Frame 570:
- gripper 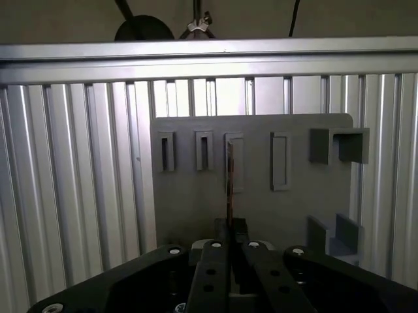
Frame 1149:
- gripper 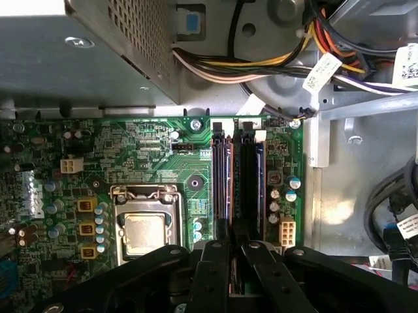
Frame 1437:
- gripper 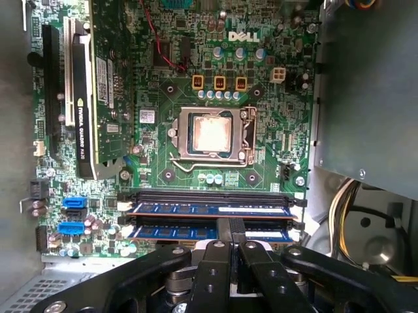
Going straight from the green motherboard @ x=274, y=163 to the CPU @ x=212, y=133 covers 61 mm.
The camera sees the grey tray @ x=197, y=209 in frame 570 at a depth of 261 mm.
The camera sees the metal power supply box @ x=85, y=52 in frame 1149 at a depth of 67 mm.
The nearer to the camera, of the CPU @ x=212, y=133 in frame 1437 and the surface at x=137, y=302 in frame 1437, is the surface at x=137, y=302 in frame 1437.
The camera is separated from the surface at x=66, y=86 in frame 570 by 248 mm.
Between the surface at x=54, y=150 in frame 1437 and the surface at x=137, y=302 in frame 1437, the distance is 175 mm.
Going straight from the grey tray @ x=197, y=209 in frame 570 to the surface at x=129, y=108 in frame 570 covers 120 mm.
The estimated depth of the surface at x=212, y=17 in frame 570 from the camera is 997 mm.
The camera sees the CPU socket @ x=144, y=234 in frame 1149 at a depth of 194 mm.
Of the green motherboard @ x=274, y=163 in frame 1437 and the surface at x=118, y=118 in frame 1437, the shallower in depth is the surface at x=118, y=118 in frame 1437.
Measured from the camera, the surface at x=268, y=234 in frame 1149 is 186 mm away.
